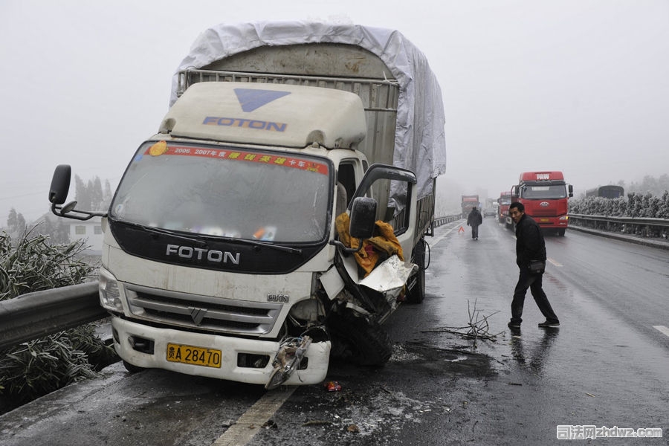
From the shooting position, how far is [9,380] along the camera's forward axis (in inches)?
181

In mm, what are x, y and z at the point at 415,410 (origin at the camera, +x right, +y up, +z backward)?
(602, -1388, -4281)

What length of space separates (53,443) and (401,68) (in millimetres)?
5064

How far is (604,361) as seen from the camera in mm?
5969

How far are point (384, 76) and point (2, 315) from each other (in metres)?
4.59

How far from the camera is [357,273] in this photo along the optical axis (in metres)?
4.75

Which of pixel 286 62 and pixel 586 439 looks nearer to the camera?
pixel 586 439

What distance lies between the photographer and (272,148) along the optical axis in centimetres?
488

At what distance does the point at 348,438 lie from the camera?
372 centimetres

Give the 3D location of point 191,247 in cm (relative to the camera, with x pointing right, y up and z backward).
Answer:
(-105, -18, -423)

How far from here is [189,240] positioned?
167 inches

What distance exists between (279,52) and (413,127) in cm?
183

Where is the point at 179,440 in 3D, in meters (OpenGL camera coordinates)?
(-0.96, -1.34, -3.58)

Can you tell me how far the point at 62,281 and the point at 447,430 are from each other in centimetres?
378

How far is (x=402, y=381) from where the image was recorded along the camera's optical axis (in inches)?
197

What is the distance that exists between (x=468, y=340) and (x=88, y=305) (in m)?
4.18

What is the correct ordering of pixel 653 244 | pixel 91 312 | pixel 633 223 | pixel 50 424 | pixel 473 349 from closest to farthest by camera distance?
1. pixel 50 424
2. pixel 91 312
3. pixel 473 349
4. pixel 653 244
5. pixel 633 223

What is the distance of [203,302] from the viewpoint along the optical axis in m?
4.17

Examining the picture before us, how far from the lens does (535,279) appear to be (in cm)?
766

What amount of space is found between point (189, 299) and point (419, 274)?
18.1 ft

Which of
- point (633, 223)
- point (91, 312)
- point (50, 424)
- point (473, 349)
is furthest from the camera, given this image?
point (633, 223)

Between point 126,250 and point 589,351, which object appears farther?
point 589,351

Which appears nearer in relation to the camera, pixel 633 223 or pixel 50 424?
pixel 50 424
